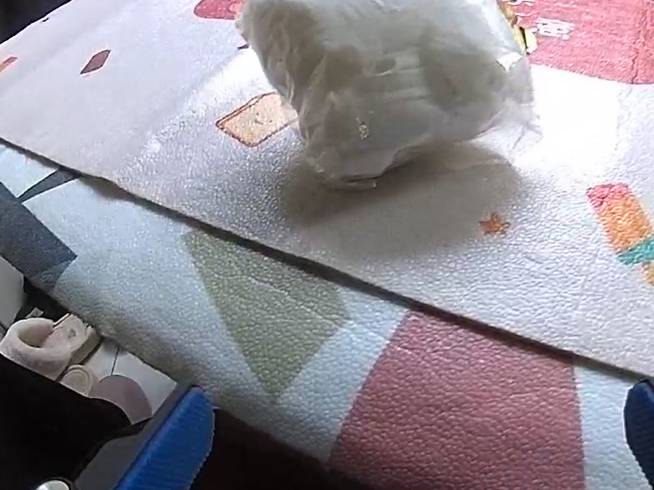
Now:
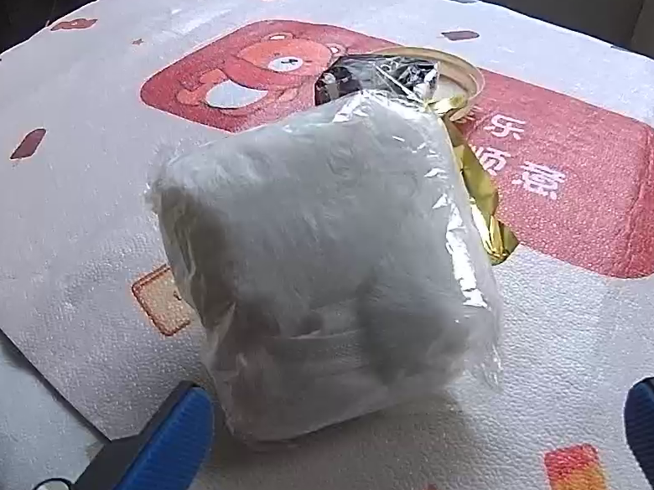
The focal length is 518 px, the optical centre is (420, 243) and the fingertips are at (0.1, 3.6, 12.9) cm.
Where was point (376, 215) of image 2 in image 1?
out of view
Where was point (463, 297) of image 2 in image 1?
[502, 49]
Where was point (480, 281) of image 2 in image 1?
[514, 48]
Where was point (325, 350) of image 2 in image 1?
[398, 83]
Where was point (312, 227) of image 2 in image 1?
[380, 4]
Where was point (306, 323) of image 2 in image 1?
[381, 64]
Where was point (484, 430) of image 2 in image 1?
[531, 176]
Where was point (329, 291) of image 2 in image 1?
[397, 43]
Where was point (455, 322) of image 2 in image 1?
[498, 62]
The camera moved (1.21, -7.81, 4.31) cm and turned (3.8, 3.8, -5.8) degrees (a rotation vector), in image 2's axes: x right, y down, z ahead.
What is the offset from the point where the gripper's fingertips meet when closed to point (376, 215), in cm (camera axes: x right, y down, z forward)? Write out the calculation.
Same point in image 1: out of view, so can't triangulate
Estimated depth ≈ 15.1 cm
Right of the camera = (x − centre x) × depth ÷ focal length = (376 − 420) × 15.1 ÷ 518 = -1.3 cm
Down from the camera = (y − centre y) × depth ÷ focal length = (215 − 243) × 15.1 ÷ 518 = -0.8 cm
From the fingertips = (right, down, depth) − fingertips = (-1.3, -0.8, 15.1) − (0.1, 3.6, 12.9) = (-1.4, -4.4, 2.2) cm
Would closing now pinch that exact spot? no
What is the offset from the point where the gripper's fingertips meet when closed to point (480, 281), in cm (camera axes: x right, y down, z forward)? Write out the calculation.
Same point in image 1: (514, 48)
Lens distortion: too large to triangulate
Estimated depth ≈ 16.2 cm
Right of the camera = (x − centre x) × depth ÷ focal length = (480 − 420) × 16.2 ÷ 518 = 1.9 cm
Down from the camera = (y − centre y) × depth ÷ focal length = (281 − 243) × 16.2 ÷ 518 = 1.2 cm
From the fingertips = (right, down, depth) − fingertips = (1.9, 1.2, 16.2) − (0.1, 3.6, 12.9) = (1.8, -2.4, 3.3) cm
Would closing now pinch that exact spot? no
